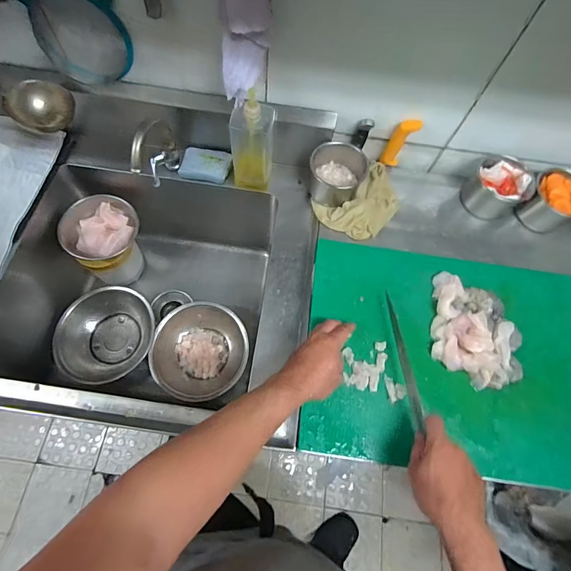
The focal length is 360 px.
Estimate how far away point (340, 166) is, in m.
0.758
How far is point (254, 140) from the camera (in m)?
0.726
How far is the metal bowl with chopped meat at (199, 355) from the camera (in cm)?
96.7
